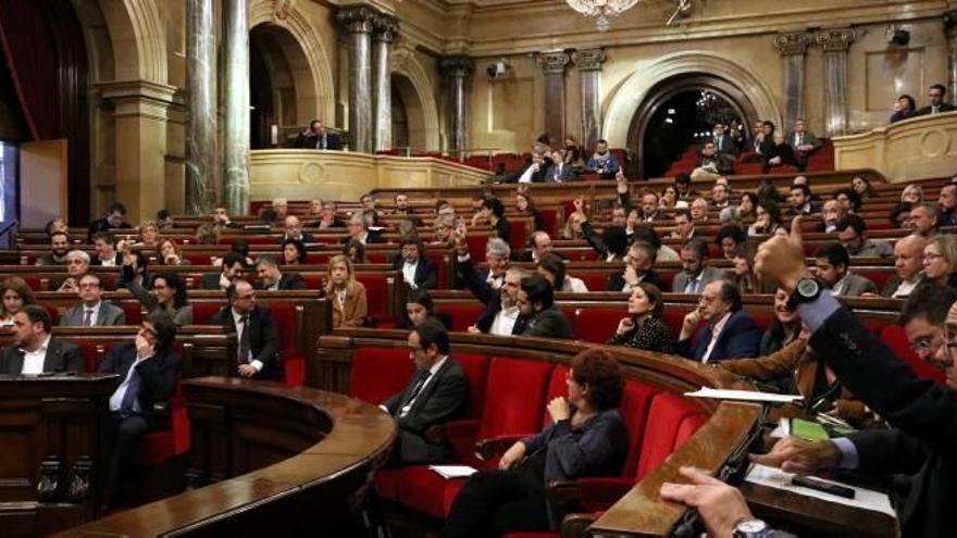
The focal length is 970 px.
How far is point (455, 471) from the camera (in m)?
3.680
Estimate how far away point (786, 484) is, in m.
1.702
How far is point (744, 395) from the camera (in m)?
2.209
